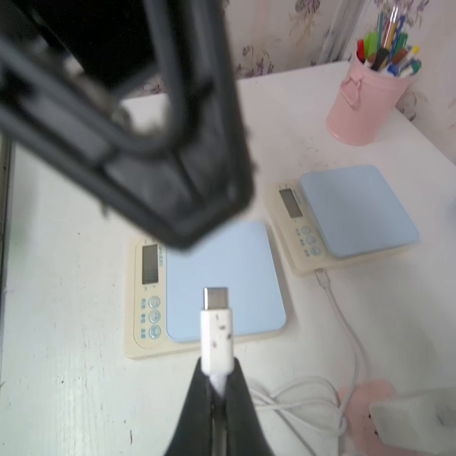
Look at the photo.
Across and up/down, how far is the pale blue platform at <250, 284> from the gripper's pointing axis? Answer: Move the gripper 3.6cm right and 9.2cm down.
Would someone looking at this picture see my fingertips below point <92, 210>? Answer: Yes.
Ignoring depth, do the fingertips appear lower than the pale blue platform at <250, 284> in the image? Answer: Yes.
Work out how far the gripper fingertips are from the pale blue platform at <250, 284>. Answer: 19.3cm, roughly.
